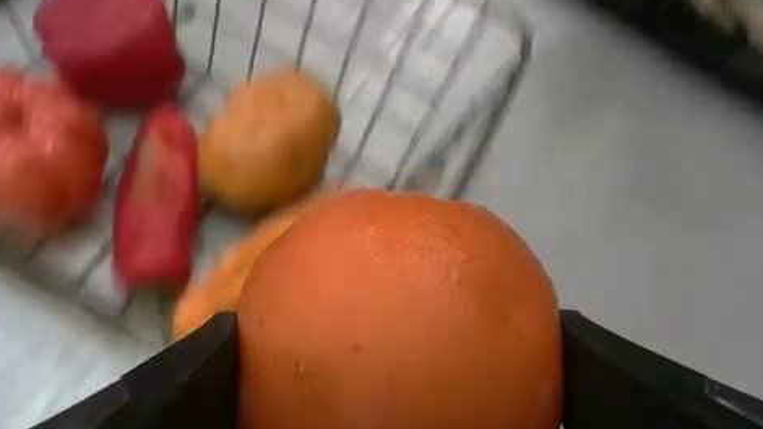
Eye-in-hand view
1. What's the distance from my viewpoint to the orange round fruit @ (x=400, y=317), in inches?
3.3
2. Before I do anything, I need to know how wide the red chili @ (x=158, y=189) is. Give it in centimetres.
4.1
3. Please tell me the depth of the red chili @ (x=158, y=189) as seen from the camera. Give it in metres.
0.271
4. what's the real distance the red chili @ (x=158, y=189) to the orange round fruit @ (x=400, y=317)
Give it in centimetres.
21.9
